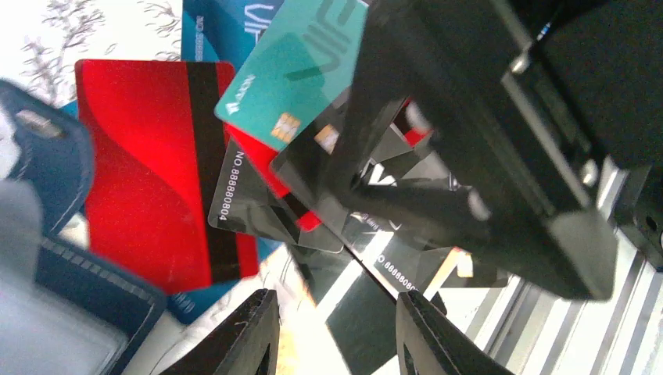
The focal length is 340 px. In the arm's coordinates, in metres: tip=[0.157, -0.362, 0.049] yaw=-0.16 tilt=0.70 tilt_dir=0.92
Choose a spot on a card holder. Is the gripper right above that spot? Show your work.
Card holder: at (55, 164)
Where the gripper would land: (301, 291)
Gap right in the picture ≈ -0.082 m
Gap up in the picture ≈ 0.043 m
Picture right, in the arm's axes = (cos(yaw), sin(yaw)) = (cos(-0.16), sin(-0.16)) = (0.987, -0.159)
Picture up, in the arm's axes = (-sin(yaw), cos(yaw)) = (0.159, 0.987)
Move = gap right * picture right + gap up * picture up = -0.082 * (0.987, -0.159) + 0.043 * (0.159, 0.987) = (-0.074, 0.055) m
Target = tip + move = (0.157, -0.362) + (-0.074, 0.055) = (0.083, -0.307) m
Length of the move = sqrt((-0.074)^2 + 0.055^2) = 0.092 m
Lined up (within 0.02 m)? 0.092 >= 0.02, so no
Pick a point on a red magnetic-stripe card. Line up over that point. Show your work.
Red magnetic-stripe card: at (156, 172)
Where the gripper would land: (301, 291)
Gap right in the picture ≈ -0.055 m
Gap up in the picture ≈ 0.044 m
Picture right, in the arm's axes = (cos(yaw), sin(yaw)) = (cos(-0.16), sin(-0.16)) = (0.987, -0.159)
Picture up, in the arm's axes = (-sin(yaw), cos(yaw)) = (0.159, 0.987)
Move = gap right * picture right + gap up * picture up = -0.055 * (0.987, -0.159) + 0.044 * (0.159, 0.987) = (-0.047, 0.052) m
Target = tip + move = (0.157, -0.362) + (-0.047, 0.052) = (0.110, -0.310) m
Length of the move = sqrt((-0.047)^2 + 0.052^2) = 0.070 m
Lined up before the move (within 0.02 m)? 0.070 >= 0.02, so no
